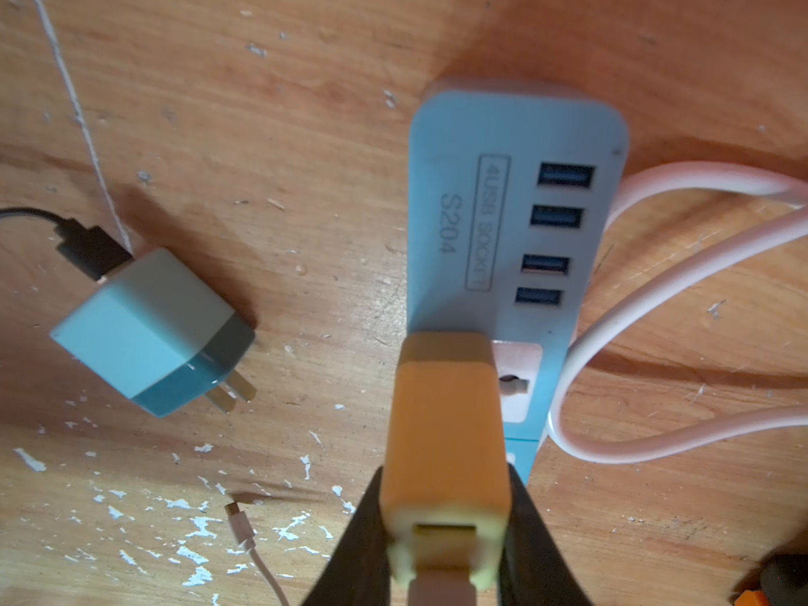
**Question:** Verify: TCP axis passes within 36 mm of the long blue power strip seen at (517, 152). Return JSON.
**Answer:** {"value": false}

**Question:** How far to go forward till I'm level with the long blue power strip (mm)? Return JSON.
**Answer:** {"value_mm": 22}

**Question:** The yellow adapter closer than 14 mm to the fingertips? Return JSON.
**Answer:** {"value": false}

